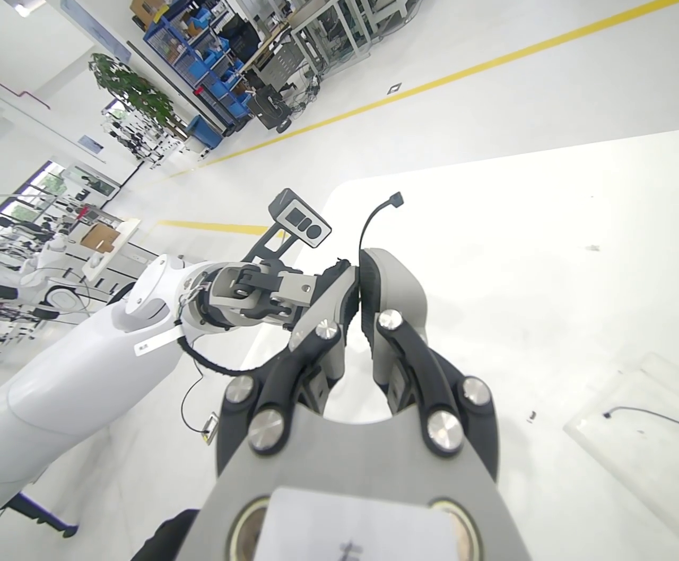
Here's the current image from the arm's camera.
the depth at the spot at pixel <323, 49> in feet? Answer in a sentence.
The camera's distance to the spot at pixel <323, 49> comes out to 11.7 feet.

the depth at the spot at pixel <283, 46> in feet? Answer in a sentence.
The camera's distance to the spot at pixel <283, 46> comes out to 11.0 feet.

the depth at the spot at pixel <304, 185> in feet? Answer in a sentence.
The camera's distance to the spot at pixel <304, 185> comes out to 7.4 feet.

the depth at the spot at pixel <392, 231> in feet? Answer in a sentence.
The camera's distance to the spot at pixel <392, 231> comes out to 1.5 feet.

